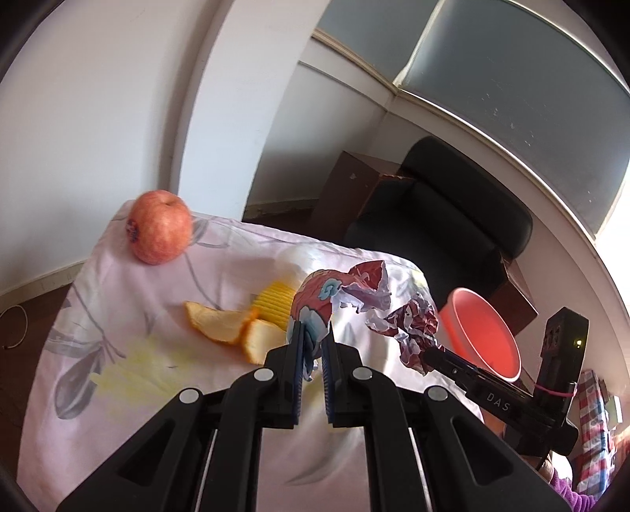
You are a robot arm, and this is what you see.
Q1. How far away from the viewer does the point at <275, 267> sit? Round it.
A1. 29 centimetres

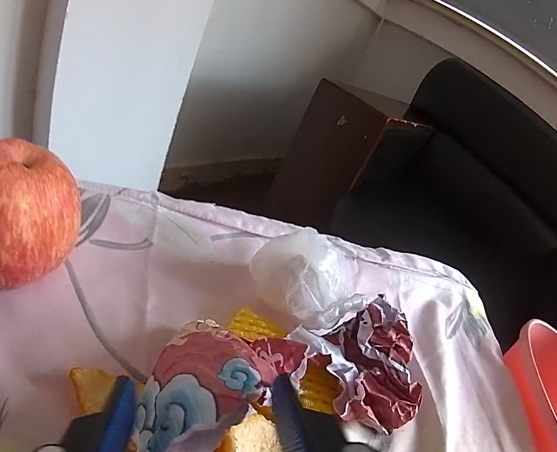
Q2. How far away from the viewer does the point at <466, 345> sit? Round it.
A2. 31 centimetres

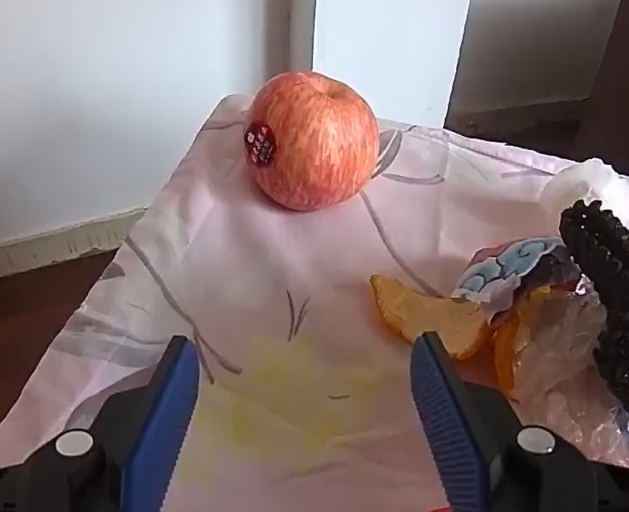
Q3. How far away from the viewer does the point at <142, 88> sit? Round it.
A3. 74 centimetres

